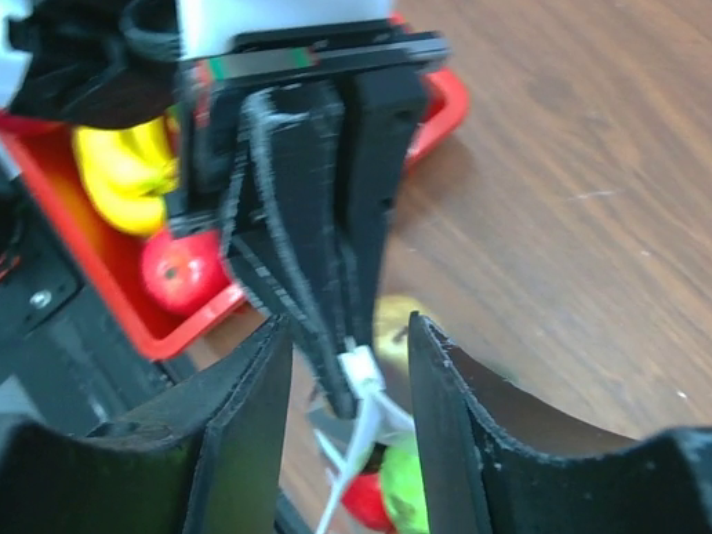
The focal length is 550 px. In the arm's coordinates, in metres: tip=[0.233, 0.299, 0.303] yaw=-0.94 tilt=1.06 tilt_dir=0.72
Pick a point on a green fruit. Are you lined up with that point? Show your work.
Green fruit: at (402, 486)
Going straight down, the gripper lands at: (364, 328)
Gap right in the image ≈ 0.008 m
Gap up in the image ≈ -0.064 m
Image right, in the arm's axes = (cos(yaw), sin(yaw)) = (cos(-0.94), sin(-0.94)) = (0.590, -0.808)
Image up, in the arm's axes = (-sin(yaw), cos(yaw)) = (0.808, 0.590)
Move = gap right * image right + gap up * image up = 0.008 * (0.590, -0.808) + (-0.064) * (0.808, 0.590) = (-0.047, -0.044) m
Target = tip + move = (0.233, 0.299) + (-0.047, -0.044) = (0.186, 0.255) m
Length of the move = sqrt((-0.047)^2 + (-0.044)^2) = 0.064 m
Lined up (within 0.02 m)? 0.064 >= 0.02, so no
